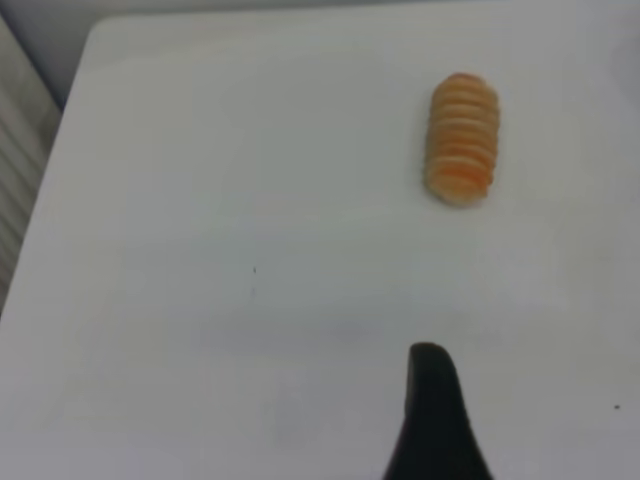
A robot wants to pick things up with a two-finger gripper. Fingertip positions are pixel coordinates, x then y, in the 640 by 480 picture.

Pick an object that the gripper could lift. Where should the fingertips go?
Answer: [[415, 141], [505, 148]]

